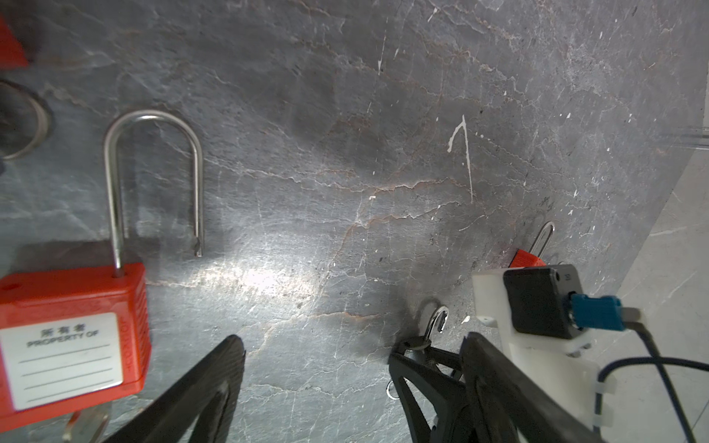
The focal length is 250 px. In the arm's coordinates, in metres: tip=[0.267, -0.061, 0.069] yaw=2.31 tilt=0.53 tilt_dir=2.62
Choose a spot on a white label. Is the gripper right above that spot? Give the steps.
White label: pixel (60, 357)
Spot straight below the gripper: (298, 273)
Gap right in the image: about -0.089 m
Gap up in the image: about 0.006 m, ignoring height (the point only appears below the landing spot because of the viewpoint)
Image right, in the arm's axes = (cos(yaw), sin(yaw)) = (cos(2.31), sin(2.31)) = (-0.674, 0.739)
Image up, in the arm's axes = (-sin(yaw), cos(yaw)) = (-0.739, -0.674)
Move = gap right * image right + gap up * image up = -0.089 * (-0.674, 0.739) + 0.006 * (-0.739, -0.674) = (0.056, -0.070) m
Target = tip + move = (0.267, -0.061) + (0.056, -0.070) = (0.323, -0.131) m
Distance to move = sqrt(0.056^2 + (-0.070)^2) = 0.090 m
Lined up (within 0.02 m)? 0.090 >= 0.02, so no
